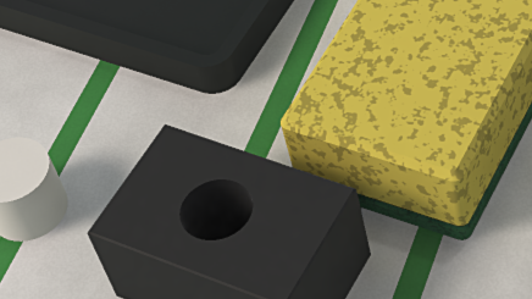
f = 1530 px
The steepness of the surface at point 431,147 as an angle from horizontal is 0°.
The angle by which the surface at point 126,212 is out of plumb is 90°.
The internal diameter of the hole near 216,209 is 0.020 m.
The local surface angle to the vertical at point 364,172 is 0°.
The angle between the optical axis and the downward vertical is 39°.
